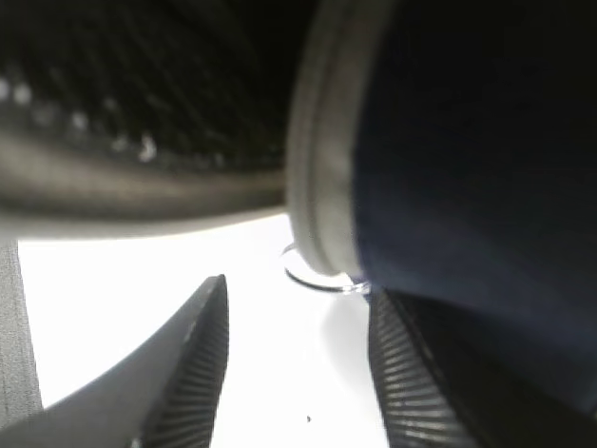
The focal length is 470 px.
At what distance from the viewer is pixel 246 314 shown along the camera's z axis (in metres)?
0.198

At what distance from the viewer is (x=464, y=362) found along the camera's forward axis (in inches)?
3.10

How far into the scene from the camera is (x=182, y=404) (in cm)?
8.0

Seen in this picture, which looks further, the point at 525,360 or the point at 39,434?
the point at 525,360

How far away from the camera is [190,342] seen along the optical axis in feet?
0.282

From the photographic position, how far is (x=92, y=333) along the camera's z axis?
22.3cm

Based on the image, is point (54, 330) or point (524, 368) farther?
point (54, 330)

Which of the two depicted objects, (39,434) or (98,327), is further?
(98,327)

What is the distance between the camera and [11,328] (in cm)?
24.2

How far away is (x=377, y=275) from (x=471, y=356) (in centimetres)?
2.9

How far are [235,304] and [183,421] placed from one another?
12.0 centimetres

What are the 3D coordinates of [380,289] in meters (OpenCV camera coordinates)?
(0.019, 0.015, 0.107)

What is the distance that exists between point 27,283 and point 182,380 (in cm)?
21.0

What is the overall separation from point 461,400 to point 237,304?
142 millimetres

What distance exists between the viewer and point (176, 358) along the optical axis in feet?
0.266

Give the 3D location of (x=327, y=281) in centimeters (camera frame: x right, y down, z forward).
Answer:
(1.2, 2.3, 18.8)

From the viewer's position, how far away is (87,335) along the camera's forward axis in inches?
8.79

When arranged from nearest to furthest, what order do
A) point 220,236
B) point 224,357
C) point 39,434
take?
1. point 39,434
2. point 224,357
3. point 220,236

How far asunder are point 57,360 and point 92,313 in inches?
1.02

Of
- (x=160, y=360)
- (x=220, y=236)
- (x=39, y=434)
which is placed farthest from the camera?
(x=220, y=236)

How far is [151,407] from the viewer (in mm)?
67

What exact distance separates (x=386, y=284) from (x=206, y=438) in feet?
0.166

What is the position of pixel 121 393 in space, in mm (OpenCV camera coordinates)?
(-26, 25, 71)
